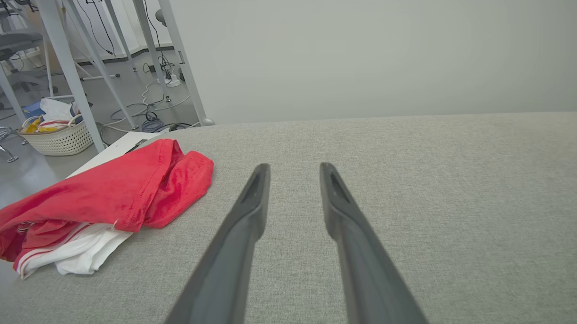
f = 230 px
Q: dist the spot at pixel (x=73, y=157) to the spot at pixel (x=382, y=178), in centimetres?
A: Around 138.3 centimetres.
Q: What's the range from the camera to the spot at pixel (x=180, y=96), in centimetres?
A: 156.4 centimetres, roughly.
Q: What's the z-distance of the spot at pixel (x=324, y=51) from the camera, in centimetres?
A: Around 56.8 centimetres.
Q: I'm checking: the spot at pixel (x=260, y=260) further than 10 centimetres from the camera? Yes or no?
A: Yes.
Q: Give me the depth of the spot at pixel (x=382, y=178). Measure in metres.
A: The camera is 0.297 metres from the spot at pixel (x=382, y=178).
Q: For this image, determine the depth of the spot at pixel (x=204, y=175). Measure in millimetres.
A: Depth: 310 millimetres.
